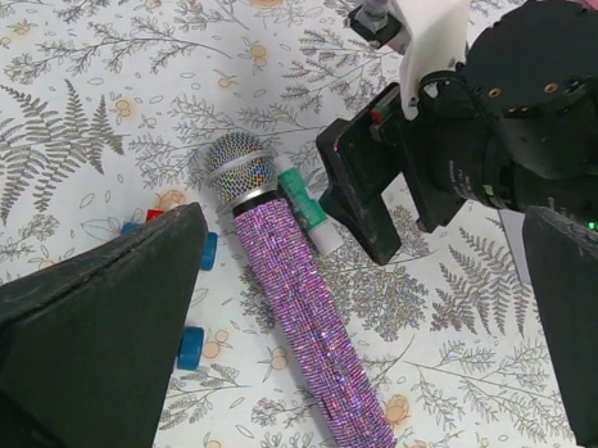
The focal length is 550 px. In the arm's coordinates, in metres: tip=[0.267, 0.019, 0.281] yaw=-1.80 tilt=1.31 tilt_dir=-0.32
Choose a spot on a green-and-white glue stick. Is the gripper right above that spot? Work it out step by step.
Green-and-white glue stick: at (313, 220)
Where the gripper would land: (244, 328)
Offset right in the image ≈ 0.042 m
Offset up in the image ≈ 0.076 m
Image right, in the arm's axes = (cos(yaw), sin(yaw)) = (cos(-1.80), sin(-1.80)) = (-0.227, -0.974)
Image up, in the arm's axes = (-sin(yaw), cos(yaw)) = (0.974, -0.227)
Move = offset right × image right + offset up × image up = 0.042 × (-0.227, -0.974) + 0.076 × (0.974, -0.227) = (0.064, -0.058) m
New position = tip + move = (0.267, 0.019) + (0.064, -0.058) = (0.331, -0.039) m
Length of the move = √(0.064² + (-0.058)²) = 0.086 m
Lined up (within 0.02 m)? 0.086 ≥ 0.02, so no
